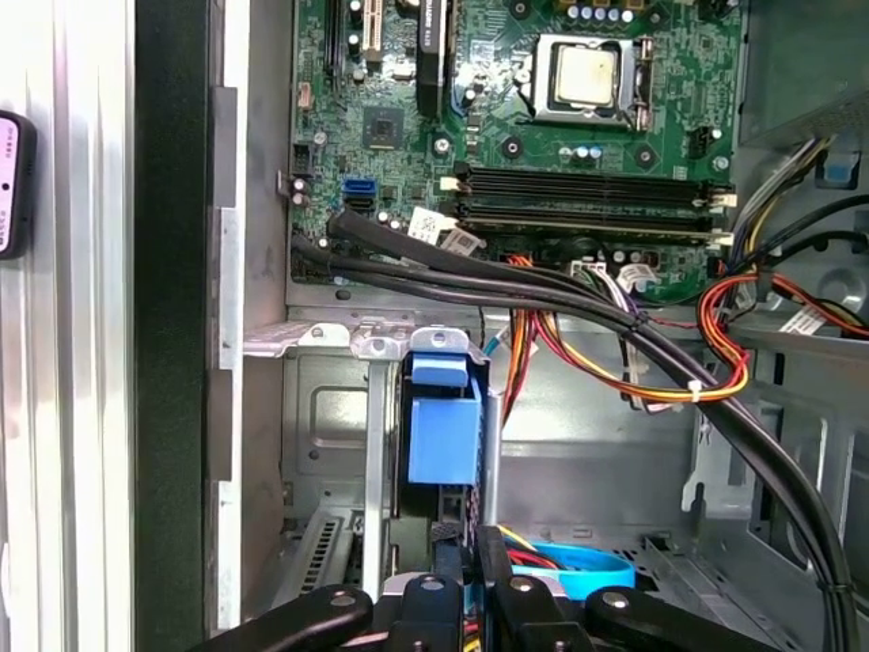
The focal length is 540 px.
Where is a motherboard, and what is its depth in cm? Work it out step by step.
Position in the image: (562, 128)
Edges: (293, 136), (730, 151)
Apparent size = sqrt((730 - 293)**2 + (151 - 136)**2) = 437 px
Real size ~ 24.3 cm
Depth = focal length * real size / apparent size = 540 * 24.3 / 437 = 30.0 cm
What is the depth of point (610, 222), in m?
0.290
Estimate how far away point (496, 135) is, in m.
0.294
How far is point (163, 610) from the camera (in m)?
0.146
